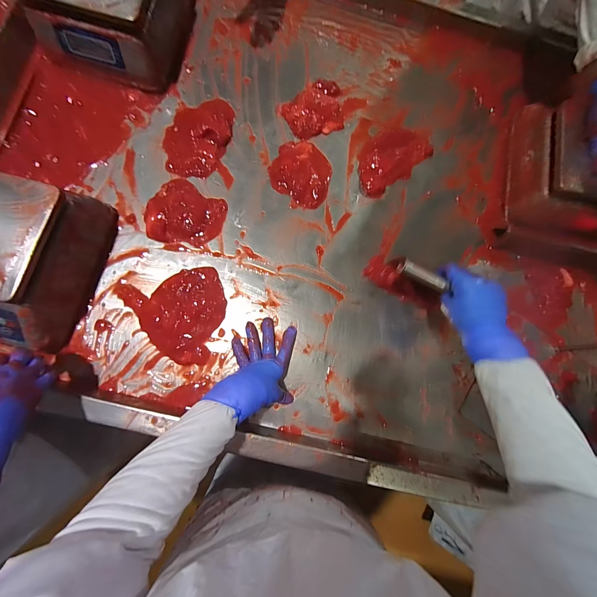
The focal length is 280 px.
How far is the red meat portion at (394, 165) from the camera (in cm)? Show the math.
Edges: (359, 186), (429, 140)
Real size ≈ 18.6 cm
Apparent size = √((429 - 359)² + (186 - 140)²) = 84 px
Distance = focal length × real size / apparent size = 280 × 18.6 / 84 = 62.0 cm
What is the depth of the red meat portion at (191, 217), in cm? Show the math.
Edges: (144, 212), (227, 212)
Real size ≈ 16.6 cm
Apparent size = 227 - 144 = 83 px
Distance = focal length × real size / apparent size = 280 × 16.6 / 83 = 56.0 cm
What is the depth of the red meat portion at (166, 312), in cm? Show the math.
Edges: (114, 293), (224, 293)
Real size ≈ 20.5 cm
Apparent size = 224 - 114 = 110 px
Distance = focal length × real size / apparent size = 280 × 20.5 / 110 = 52.2 cm
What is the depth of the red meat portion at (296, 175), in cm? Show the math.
Edges: (304, 140), (304, 209)
Real size ≈ 14.6 cm
Apparent size = 209 - 140 = 69 px
Distance = focal length × real size / apparent size = 280 × 14.6 / 69 = 59.2 cm
